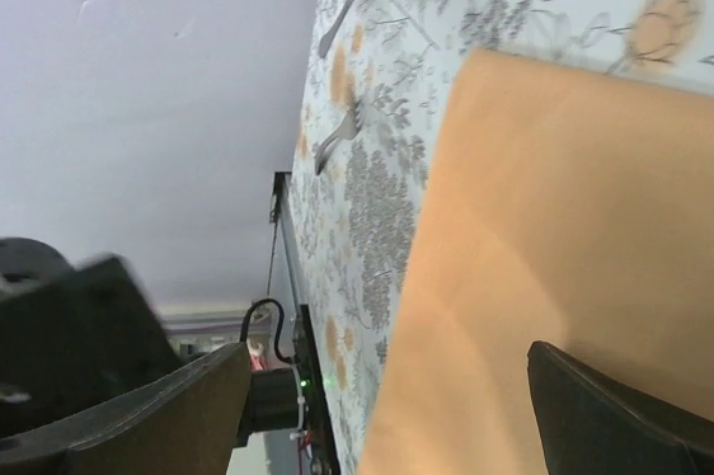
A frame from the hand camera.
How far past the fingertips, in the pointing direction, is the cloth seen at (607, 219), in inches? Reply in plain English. The forward distance from the fingertips along the tool axis to the cloth seen at (607, 219) is 0.8 in.
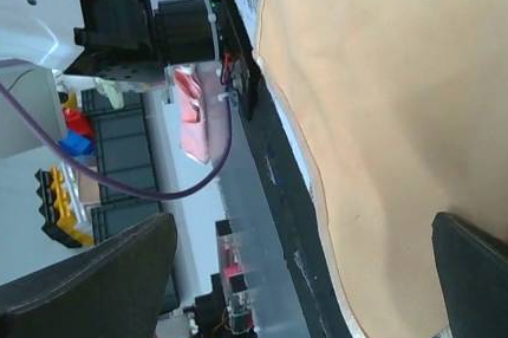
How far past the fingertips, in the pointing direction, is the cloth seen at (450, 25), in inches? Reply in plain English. The forward distance from the fingertips along the tool axis to the cloth seen at (450, 25) is 1.2 in.
